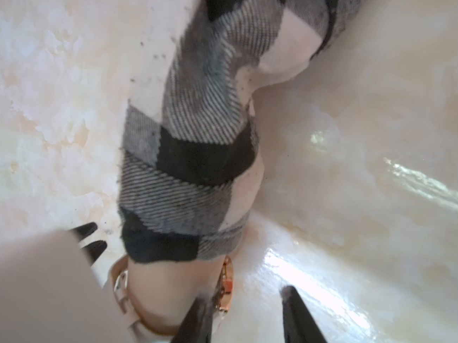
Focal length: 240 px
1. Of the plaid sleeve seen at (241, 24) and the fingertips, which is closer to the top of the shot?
the plaid sleeve seen at (241, 24)
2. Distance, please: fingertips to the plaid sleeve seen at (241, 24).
roughly 9.4cm
